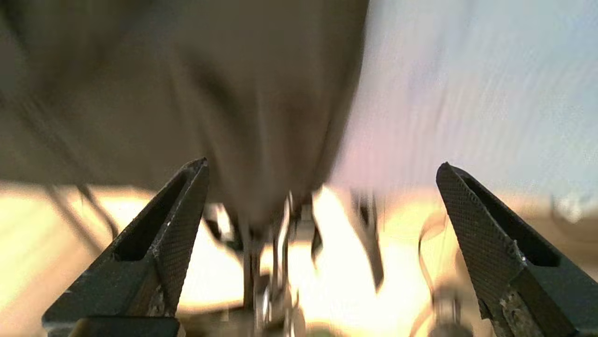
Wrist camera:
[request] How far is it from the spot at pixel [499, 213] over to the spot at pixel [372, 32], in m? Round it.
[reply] 0.12 m
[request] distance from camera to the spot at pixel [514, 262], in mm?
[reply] 69 mm
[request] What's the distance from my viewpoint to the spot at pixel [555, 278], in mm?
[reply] 63 mm
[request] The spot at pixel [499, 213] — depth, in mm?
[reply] 81 mm
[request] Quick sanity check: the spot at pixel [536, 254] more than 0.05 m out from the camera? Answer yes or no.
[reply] Yes
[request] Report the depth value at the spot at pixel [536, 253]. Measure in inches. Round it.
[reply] 3 in
